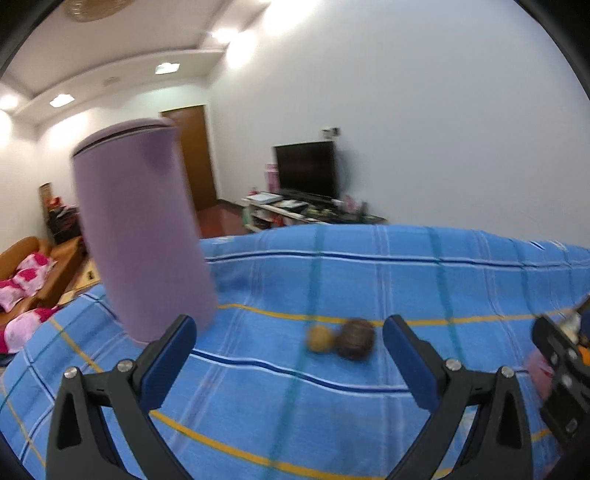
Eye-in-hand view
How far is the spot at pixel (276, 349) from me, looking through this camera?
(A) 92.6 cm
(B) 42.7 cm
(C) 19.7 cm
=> (C)
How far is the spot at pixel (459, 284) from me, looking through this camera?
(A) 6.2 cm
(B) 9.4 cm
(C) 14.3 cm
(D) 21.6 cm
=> (D)
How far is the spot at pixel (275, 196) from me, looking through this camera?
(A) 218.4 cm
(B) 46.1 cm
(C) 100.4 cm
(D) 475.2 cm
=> (A)
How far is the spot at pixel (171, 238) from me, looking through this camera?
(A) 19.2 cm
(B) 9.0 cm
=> (A)
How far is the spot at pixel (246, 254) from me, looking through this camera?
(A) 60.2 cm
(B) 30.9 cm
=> (B)
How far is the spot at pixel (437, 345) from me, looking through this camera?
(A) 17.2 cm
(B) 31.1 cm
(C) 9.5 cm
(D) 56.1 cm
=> (A)
